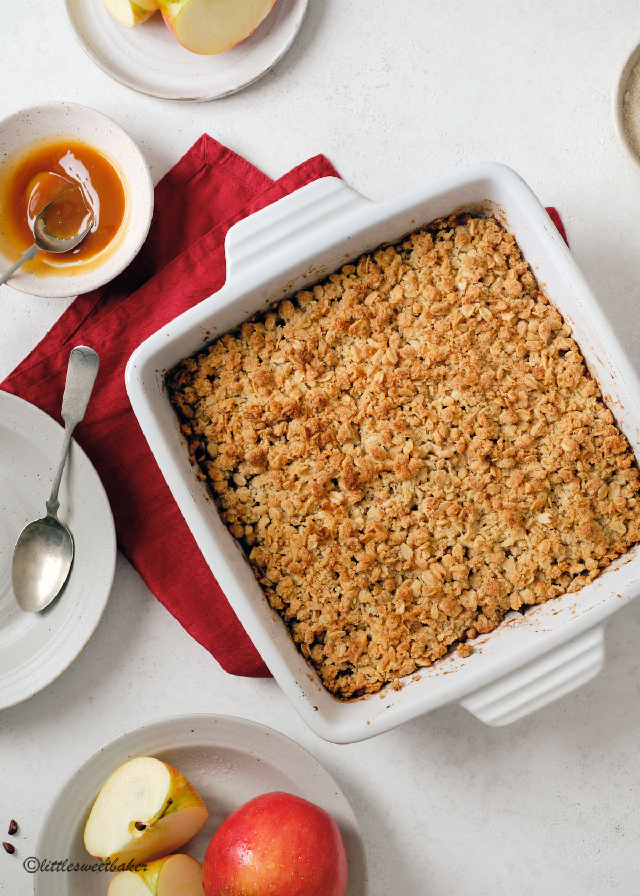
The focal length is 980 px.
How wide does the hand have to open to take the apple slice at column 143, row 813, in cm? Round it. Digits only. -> 6
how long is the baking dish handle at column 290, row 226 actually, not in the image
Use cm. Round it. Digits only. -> 8
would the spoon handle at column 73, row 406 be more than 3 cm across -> No
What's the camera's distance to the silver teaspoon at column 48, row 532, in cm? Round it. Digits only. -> 57
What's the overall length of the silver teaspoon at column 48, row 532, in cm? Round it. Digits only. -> 16
